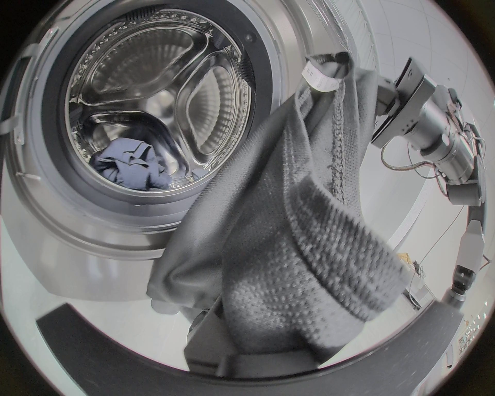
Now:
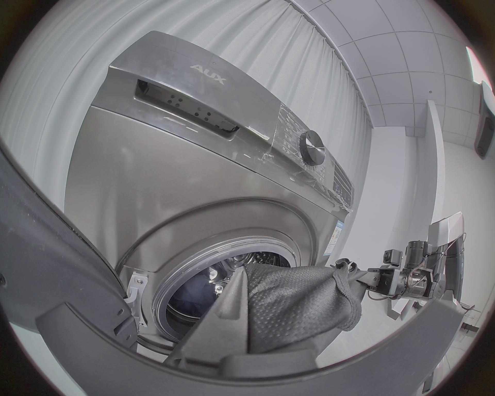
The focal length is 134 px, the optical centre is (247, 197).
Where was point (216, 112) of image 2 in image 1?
out of view
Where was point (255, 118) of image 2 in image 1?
out of view
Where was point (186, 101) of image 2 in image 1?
out of view
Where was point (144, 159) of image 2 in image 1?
out of view
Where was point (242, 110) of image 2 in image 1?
out of view
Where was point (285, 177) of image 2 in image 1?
out of view
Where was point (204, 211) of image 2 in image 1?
out of view
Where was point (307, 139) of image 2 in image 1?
out of view
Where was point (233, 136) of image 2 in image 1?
out of view
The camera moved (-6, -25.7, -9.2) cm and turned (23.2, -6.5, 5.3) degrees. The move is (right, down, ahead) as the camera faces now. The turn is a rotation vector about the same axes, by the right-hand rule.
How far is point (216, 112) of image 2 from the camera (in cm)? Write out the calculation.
In image 1: out of view, so can't triangulate
Estimated depth ≈ 12.2 cm
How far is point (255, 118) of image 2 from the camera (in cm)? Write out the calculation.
In image 1: out of view, so can't triangulate
Estimated depth ≈ 14.6 cm
